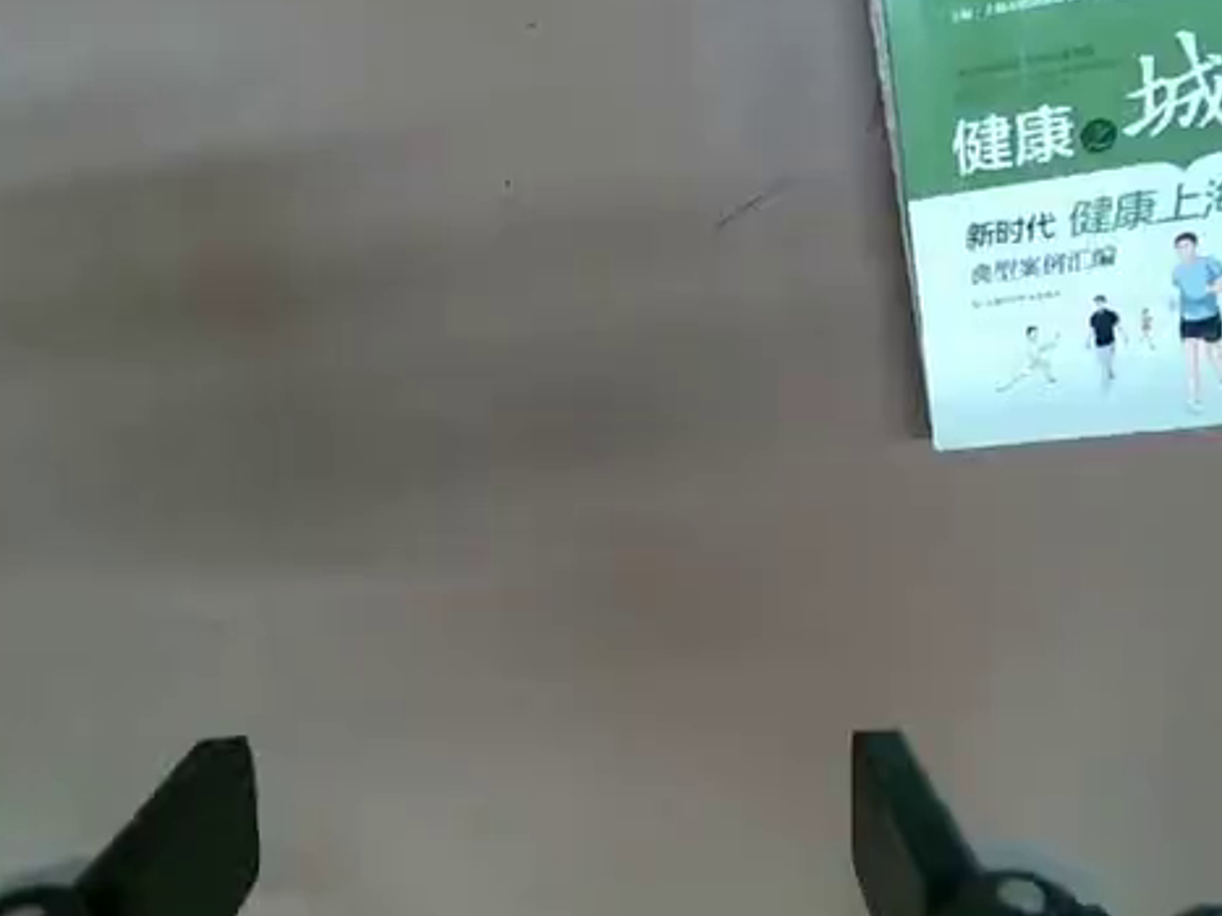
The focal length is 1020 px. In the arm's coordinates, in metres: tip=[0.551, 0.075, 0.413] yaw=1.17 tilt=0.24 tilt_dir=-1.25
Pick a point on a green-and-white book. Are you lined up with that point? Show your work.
Green-and-white book: pixel (1100, 150)
Spot straight below the gripper: (742, 280)
Offset right in the picture: about 0.163 m
Offset up in the picture: about 0.070 m
Picture right, in the arm's axes = (cos(yaw), sin(yaw)) = (cos(1.17), sin(1.17)) = (0.390, 0.921)
Picture up, in the arm's axes = (-sin(yaw), cos(yaw)) = (-0.921, 0.390)
Move = offset right * picture right + offset up * picture up = 0.163 * (0.390, 0.921) + 0.070 * (-0.921, 0.390) = (-0.001, 0.177) m
New position = tip + move = (0.551, 0.075) + (-0.001, 0.177) = (0.550, 0.252) m
Distance to move = sqrt((-0.001)^2 + 0.177^2) = 0.177 m
Lined up (within 0.02 m)? 0.177 >= 0.02, so no
